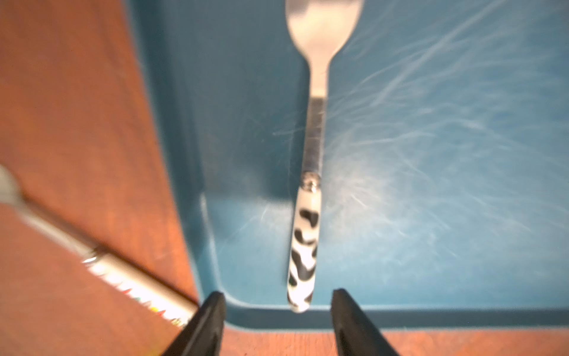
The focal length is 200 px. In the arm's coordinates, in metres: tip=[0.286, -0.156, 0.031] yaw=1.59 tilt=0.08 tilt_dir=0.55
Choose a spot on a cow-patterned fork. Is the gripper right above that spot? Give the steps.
Cow-patterned fork: at (321, 21)
Where the gripper would land: (280, 257)
Error right in the image ≈ 0.013 m
Error up in the image ≈ 0.100 m
Image right, in the arm's axes = (cos(yaw), sin(yaw)) = (cos(1.59), sin(1.59)) = (-0.019, 1.000)
Image up, in the arm's axes = (-sin(yaw), cos(yaw)) = (-1.000, -0.019)
Move = error right × image right + error up × image up = 0.013 × (-0.019, 1.000) + 0.100 × (-1.000, -0.019) = (-0.100, 0.011) m
Target = tip + move = (0.286, -0.156) + (-0.100, 0.011) = (0.186, -0.145) m
Distance to move = √((-0.100)² + 0.011²) = 0.101 m
Lined up (within 0.02 m)? 0.101 ≥ 0.02, so no
